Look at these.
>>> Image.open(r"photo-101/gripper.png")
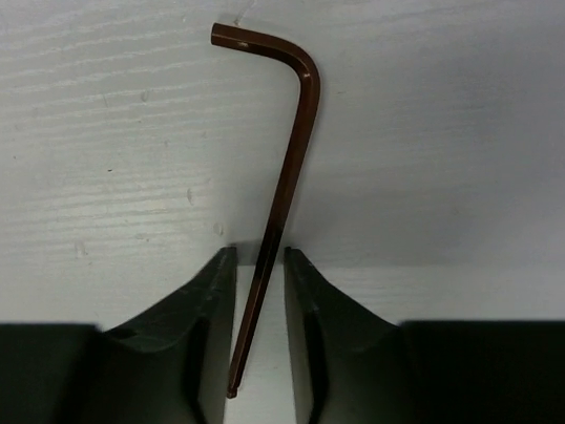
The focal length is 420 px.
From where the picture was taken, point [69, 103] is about 12 cm away.
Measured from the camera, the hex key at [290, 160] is 13 cm away.
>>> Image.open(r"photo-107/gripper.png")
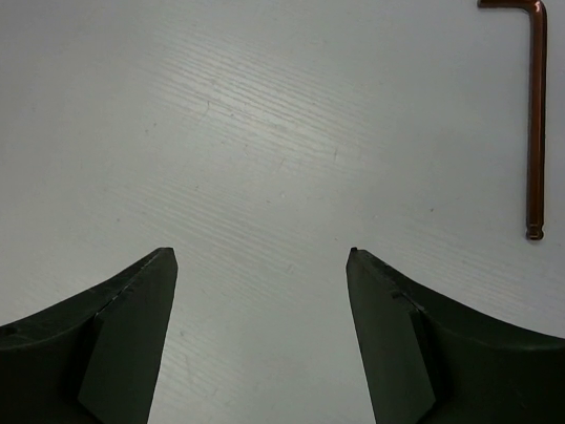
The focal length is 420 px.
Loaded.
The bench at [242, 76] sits 29 cm from the camera.
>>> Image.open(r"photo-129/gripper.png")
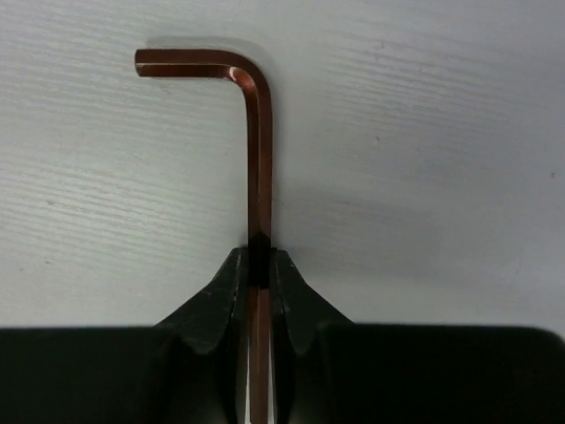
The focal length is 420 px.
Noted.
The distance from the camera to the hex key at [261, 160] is 13 cm.
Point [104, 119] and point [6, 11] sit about 4 cm from each other.
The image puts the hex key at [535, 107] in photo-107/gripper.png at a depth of 26 cm.
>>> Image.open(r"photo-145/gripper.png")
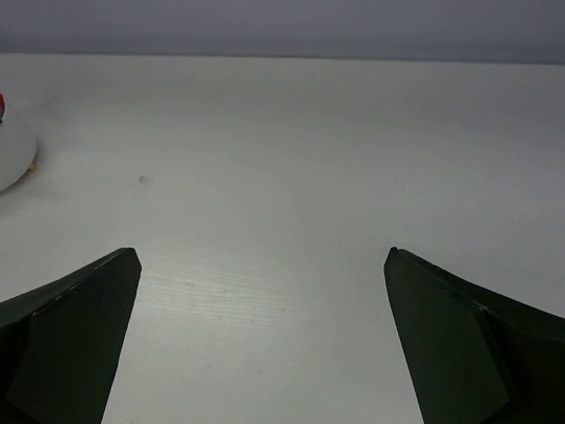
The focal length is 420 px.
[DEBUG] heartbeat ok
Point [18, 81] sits 71 cm from the camera.
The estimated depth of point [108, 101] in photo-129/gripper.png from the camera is 12 cm.
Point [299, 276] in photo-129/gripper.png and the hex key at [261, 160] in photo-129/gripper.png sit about 4 cm from each other.
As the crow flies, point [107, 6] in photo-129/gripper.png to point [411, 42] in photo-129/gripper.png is 9 cm.
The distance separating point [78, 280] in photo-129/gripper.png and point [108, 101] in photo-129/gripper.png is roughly 7 cm.
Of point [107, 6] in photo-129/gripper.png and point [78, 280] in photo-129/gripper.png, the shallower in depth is point [107, 6] in photo-129/gripper.png.
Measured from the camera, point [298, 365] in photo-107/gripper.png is 27 cm away.
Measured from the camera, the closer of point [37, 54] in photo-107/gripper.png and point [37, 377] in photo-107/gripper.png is point [37, 377] in photo-107/gripper.png.
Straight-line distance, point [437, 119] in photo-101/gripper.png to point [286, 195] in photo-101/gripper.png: 5 cm.
